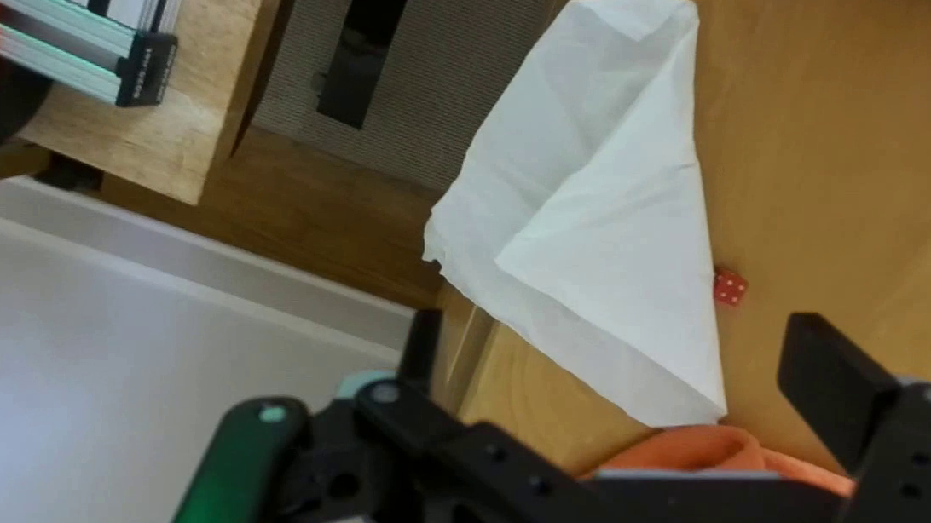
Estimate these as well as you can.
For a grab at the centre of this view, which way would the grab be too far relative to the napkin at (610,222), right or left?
Left.

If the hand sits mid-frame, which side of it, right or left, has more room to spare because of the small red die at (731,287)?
Left.

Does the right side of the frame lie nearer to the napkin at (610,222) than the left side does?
Yes.

